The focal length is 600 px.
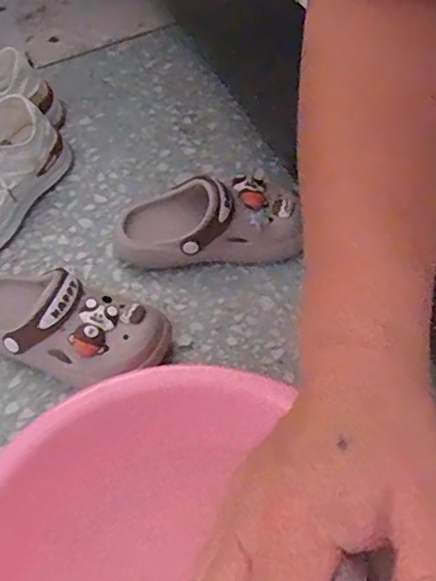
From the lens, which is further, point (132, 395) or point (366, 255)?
point (132, 395)

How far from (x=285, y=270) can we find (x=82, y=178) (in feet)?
0.92

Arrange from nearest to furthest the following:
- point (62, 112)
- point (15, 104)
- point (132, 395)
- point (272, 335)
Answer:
1. point (132, 395)
2. point (272, 335)
3. point (15, 104)
4. point (62, 112)

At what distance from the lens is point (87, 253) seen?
664 millimetres

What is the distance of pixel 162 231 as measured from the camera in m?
0.62

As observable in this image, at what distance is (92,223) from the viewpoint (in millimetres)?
688

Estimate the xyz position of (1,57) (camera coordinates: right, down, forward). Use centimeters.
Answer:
(-27.8, -29.8, 73.2)

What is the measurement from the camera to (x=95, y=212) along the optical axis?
69.6 centimetres

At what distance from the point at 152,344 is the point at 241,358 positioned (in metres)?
0.10

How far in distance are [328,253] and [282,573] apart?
0.13m

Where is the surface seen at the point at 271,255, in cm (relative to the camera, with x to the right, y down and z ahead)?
(5.5, -3.8, 63.8)

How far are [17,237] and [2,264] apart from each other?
0.04 metres

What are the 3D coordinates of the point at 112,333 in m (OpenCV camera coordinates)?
(-0.098, 0.039, 0.547)

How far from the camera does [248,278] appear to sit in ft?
2.11

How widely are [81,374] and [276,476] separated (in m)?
0.38

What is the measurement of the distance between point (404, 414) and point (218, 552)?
0.08m

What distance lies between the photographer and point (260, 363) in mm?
590

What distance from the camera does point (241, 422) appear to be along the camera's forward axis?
48.3cm

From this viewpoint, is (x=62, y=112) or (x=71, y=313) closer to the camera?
(x=71, y=313)

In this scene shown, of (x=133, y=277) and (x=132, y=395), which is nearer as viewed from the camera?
(x=132, y=395)

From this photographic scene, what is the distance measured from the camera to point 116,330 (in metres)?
0.55

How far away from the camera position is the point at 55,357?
55.6cm

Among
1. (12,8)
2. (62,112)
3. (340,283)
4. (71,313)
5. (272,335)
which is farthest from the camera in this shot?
(12,8)
